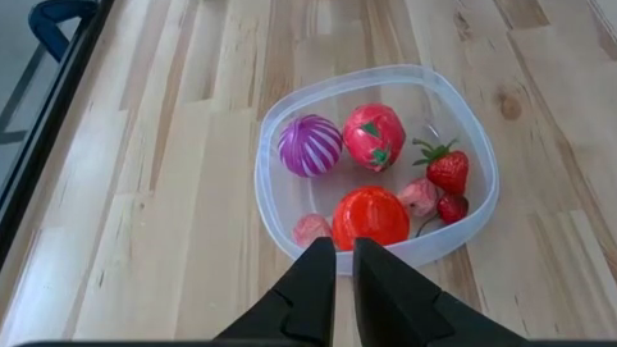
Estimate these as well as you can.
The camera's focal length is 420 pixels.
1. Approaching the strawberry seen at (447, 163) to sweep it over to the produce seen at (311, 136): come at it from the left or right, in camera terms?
right
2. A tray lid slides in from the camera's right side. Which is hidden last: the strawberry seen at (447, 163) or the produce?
the produce
